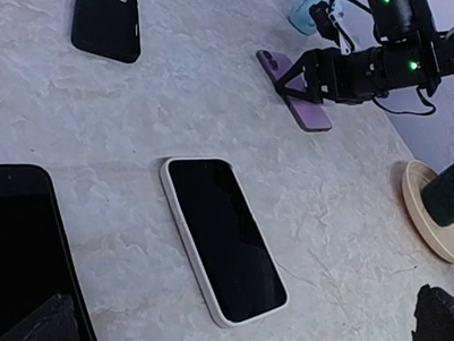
For alignment with the phone case at [186, 236], the direction of travel is left.
The side-to-side move that centers the gripper on the black phone at [11, 262] is 14 cm left.
The forward distance from the fingertips along the tool axis to the phone case at [186, 236] is 17 cm.
